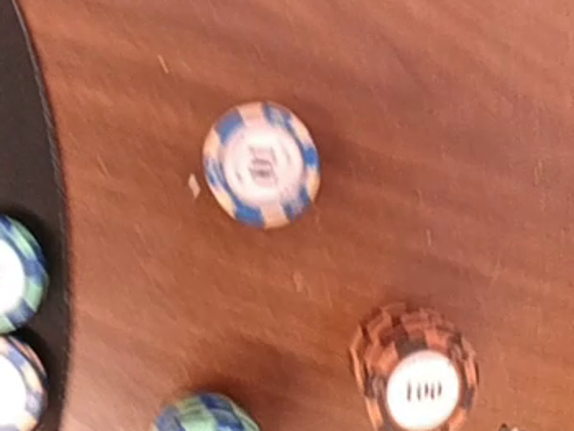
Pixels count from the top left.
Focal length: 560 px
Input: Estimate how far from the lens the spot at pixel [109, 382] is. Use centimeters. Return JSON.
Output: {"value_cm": 19.9}
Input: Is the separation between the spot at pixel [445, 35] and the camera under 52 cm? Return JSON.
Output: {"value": true}
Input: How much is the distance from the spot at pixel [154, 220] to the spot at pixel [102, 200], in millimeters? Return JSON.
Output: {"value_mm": 21}
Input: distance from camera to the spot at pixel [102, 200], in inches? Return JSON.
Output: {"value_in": 7.9}
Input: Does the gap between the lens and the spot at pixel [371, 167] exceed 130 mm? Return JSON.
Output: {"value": true}
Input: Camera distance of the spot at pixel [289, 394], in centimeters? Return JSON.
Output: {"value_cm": 21.0}
